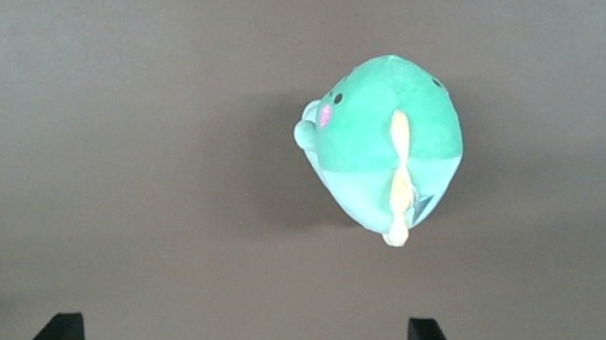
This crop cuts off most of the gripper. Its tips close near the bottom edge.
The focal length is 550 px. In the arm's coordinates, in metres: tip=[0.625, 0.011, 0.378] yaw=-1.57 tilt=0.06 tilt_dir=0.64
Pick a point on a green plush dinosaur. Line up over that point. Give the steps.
Green plush dinosaur: pixel (379, 139)
Going straight down, the gripper lands at: (286, 165)
Offset right in the picture ≈ 0.067 m
Offset up in the picture ≈ 0.040 m
Picture right, in the arm's axes = (cos(yaw), sin(yaw)) = (cos(-1.57), sin(-1.57)) = (0.001, -1.000)
Picture up, in the arm's axes = (-sin(yaw), cos(yaw)) = (1.000, 0.001)
Move = offset right × picture right + offset up × picture up = 0.067 × (0.001, -1.000) + 0.040 × (1.000, 0.001) = (0.040, -0.067) m
New position = tip + move = (0.625, 0.011) + (0.040, -0.067) = (0.665, -0.056) m
Distance to move = √(0.040² + (-0.067)²) = 0.078 m
Lined up to begin with (within 0.02 m)? 0.078 ≥ 0.02, so no
